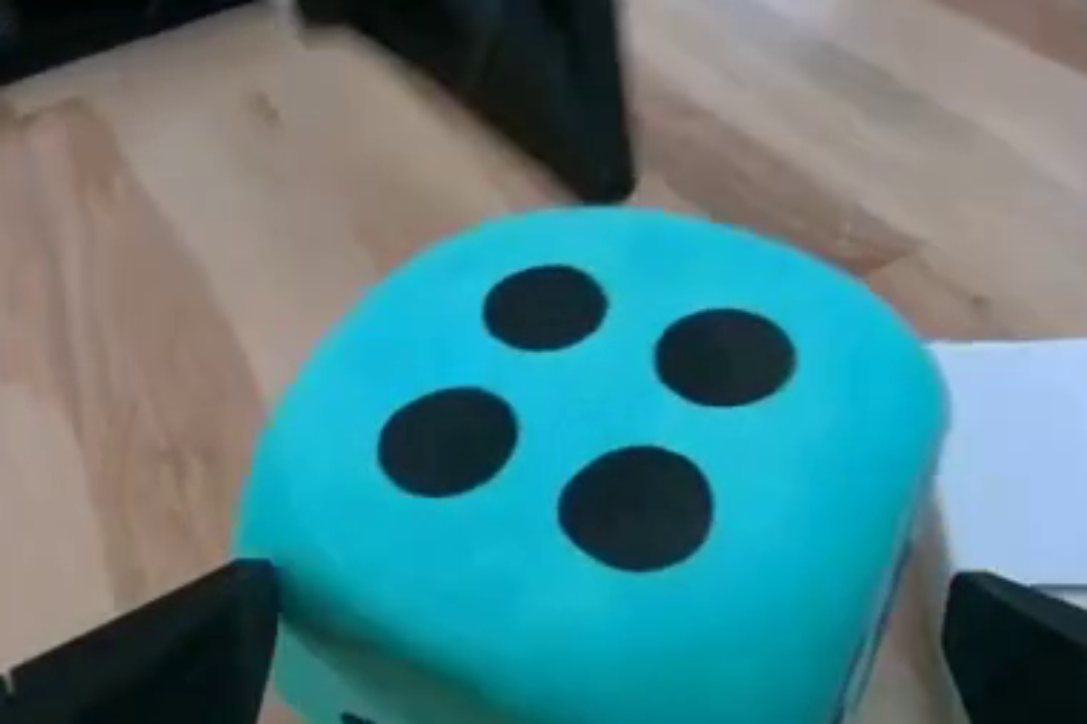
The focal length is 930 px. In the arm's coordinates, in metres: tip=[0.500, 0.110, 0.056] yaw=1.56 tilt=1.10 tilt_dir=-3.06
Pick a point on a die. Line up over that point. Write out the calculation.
Die: pixel (599, 444)
Spot straight below the gripper: (616, 601)
Error right in the picture ≈ 0.000 m
Error up in the picture ≈ 0.013 m
Picture right, in the arm's axes = (cos(yaw), sin(yaw)) = (cos(1.56), sin(1.56)) = (0.011, 1.000)
Picture up, in the arm's axes = (-sin(yaw), cos(yaw)) = (-1.000, 0.011)
Move = error right × picture right + error up × picture up = 0.000 × (0.011, 1.000) + 0.013 × (-1.000, 0.011) = (-0.013, 0.000) m
Target = tip + move = (0.500, 0.110) + (-0.013, 0.000) = (0.487, 0.110) m
Length of the move = √((-0.013)² + 0.000²) = 0.013 m
Lined up to begin with (within 0.02 m)? 0.013 < 0.02, so yes
